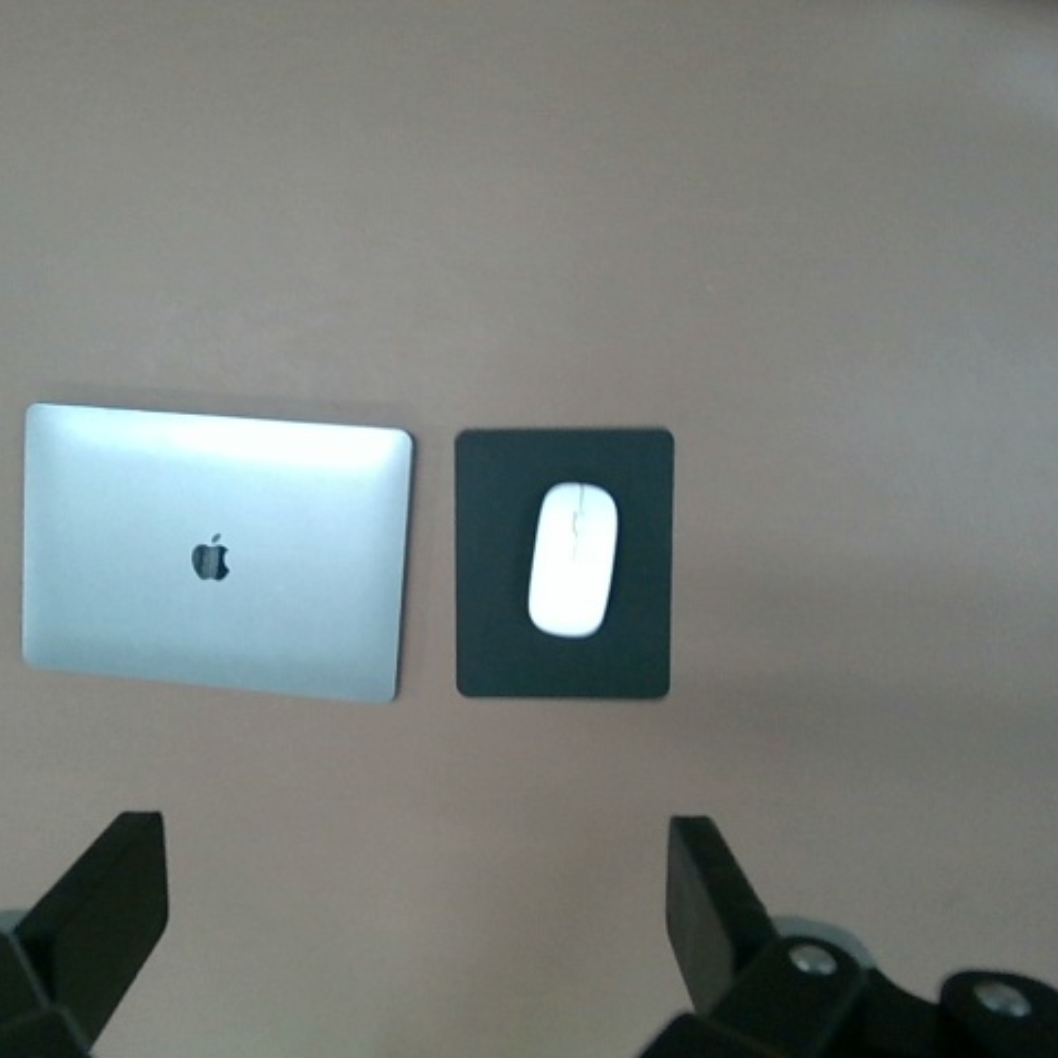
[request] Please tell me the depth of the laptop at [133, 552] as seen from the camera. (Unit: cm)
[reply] 66.6cm.
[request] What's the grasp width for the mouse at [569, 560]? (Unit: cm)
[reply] 5.9cm.
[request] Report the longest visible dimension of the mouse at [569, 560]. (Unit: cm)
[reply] 11.2cm.
